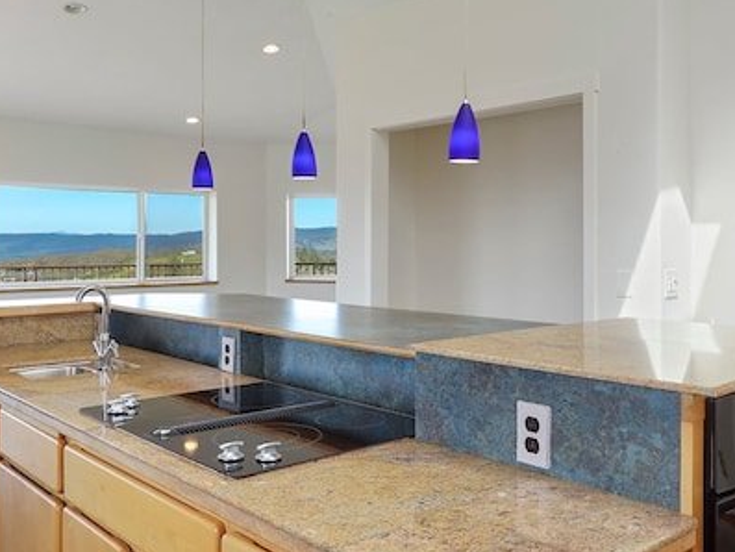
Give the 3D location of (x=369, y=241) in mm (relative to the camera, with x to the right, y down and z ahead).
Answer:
(14, -204, 4417)

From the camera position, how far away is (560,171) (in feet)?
14.6

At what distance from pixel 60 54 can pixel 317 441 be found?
204 inches

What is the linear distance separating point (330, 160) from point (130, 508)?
26.6 feet

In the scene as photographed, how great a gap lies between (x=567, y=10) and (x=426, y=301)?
2.25m

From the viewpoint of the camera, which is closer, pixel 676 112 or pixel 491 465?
pixel 491 465

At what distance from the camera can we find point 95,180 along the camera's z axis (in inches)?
334

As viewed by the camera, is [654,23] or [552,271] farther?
[552,271]

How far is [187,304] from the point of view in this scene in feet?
10.0

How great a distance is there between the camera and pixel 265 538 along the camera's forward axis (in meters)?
1.15

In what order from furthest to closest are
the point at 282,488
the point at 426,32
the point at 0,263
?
the point at 0,263 > the point at 426,32 > the point at 282,488

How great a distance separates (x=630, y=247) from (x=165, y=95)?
5.18m

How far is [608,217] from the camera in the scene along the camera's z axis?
323cm

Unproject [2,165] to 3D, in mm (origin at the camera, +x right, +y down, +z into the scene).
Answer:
(-3816, -1149, 7845)

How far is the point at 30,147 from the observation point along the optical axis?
8.01m

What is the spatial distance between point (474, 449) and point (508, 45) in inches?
103

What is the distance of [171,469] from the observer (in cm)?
143

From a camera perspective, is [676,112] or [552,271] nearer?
[676,112]

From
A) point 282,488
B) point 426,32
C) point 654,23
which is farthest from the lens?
point 426,32

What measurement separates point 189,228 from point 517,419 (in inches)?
338

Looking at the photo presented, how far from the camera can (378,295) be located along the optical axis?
4464 mm

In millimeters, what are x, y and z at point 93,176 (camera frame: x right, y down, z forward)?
(-3104, -1119, 8455)

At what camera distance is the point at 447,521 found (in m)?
1.12
